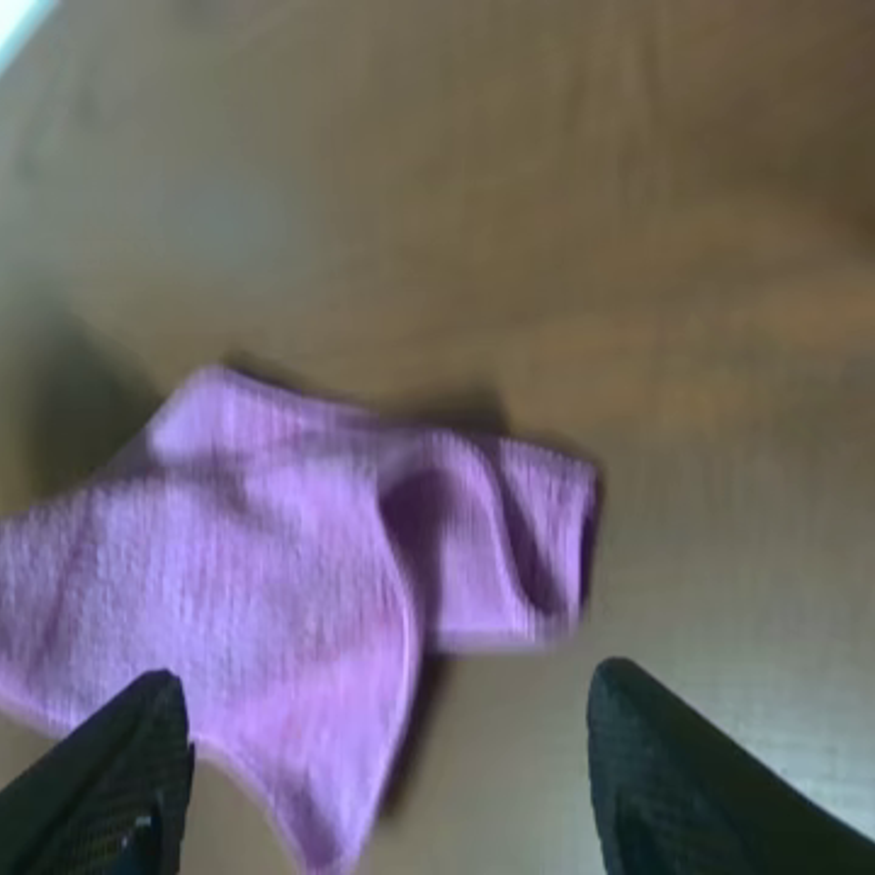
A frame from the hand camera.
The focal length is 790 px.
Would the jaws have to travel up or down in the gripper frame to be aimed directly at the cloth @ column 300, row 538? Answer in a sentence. Move down.
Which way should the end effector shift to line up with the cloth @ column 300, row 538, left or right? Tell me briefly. Looks like left.
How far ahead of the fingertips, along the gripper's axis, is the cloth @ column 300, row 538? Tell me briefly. 6.8 inches in the pointing direction.
